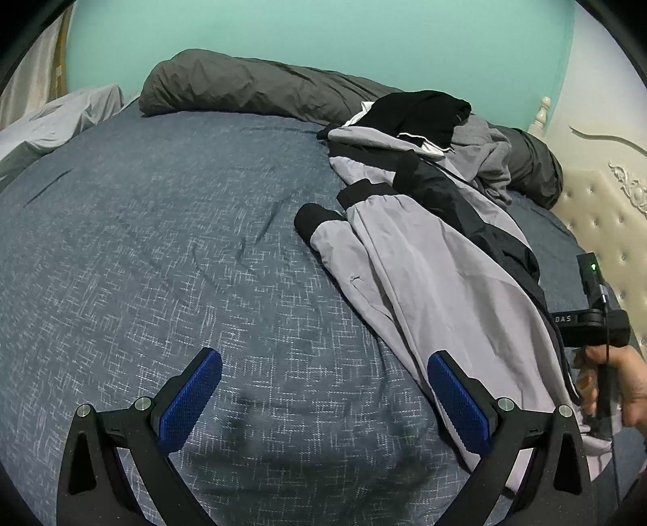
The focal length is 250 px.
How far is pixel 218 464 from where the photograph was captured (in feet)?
0.38

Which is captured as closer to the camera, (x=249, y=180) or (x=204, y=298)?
(x=204, y=298)

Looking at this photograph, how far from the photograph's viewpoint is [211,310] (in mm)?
197

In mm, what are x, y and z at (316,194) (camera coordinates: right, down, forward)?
(-13, -130, 373)

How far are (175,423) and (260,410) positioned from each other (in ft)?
0.34

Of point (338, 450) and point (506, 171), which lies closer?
point (338, 450)

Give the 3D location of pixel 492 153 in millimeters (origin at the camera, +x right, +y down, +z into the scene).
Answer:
(473, -350, 516)

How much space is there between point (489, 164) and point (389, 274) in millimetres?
584

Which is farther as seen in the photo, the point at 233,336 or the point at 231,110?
the point at 231,110

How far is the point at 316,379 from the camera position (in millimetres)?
178

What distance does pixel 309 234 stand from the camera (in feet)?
0.90

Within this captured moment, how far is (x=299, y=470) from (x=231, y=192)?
34.2 centimetres

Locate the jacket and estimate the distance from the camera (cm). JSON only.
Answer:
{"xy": [425, 275], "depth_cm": 21.3}

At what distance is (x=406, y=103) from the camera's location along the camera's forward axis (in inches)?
21.57

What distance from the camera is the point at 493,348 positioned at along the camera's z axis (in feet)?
0.57

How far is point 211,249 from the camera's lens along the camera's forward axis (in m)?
0.24

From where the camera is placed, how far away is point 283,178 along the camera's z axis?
38.9cm

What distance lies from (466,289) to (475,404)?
0.543ft
